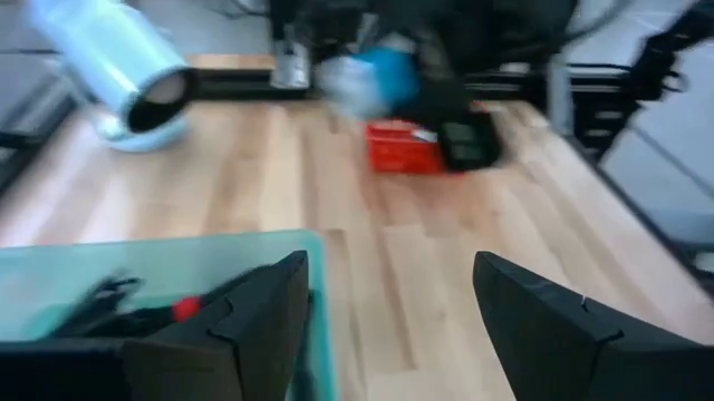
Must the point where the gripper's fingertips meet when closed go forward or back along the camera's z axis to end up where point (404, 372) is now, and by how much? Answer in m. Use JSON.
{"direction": "forward", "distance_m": 0.229}

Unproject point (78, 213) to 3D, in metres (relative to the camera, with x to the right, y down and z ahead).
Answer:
(-0.364, 0.011, 0.463)

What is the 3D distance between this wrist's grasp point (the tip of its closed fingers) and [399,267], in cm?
32.8

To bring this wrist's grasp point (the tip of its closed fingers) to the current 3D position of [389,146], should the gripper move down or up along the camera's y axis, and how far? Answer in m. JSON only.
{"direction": "up", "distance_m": 0.103}

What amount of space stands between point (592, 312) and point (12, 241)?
56.9 cm

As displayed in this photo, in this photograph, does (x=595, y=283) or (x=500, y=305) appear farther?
(x=595, y=283)

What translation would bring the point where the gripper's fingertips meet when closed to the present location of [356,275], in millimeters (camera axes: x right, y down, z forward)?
(-14, 63, 309)

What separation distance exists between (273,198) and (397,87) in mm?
303

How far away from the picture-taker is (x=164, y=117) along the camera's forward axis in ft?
1.623

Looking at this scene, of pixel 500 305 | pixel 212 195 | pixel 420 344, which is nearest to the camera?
pixel 500 305

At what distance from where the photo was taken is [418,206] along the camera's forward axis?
51.2cm

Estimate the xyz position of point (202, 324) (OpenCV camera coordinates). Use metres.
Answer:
(-0.027, 0.021, 0.062)

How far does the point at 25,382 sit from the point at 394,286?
389 mm

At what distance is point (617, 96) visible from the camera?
2.314ft

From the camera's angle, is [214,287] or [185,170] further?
[185,170]

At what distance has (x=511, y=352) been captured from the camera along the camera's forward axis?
0.279 ft

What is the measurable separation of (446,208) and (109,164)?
51.0cm

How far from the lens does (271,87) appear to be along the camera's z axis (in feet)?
2.280

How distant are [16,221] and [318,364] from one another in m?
0.427

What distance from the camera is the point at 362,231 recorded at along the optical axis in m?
0.472

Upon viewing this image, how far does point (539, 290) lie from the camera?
78mm

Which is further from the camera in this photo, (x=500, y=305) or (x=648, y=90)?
(x=648, y=90)

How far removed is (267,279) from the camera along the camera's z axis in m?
0.084

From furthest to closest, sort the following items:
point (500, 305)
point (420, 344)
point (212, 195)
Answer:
point (212, 195) → point (420, 344) → point (500, 305)

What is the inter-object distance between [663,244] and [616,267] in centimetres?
9.1

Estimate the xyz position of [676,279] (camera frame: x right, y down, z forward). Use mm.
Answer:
(383, 90, 432)

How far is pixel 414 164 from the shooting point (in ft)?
1.769
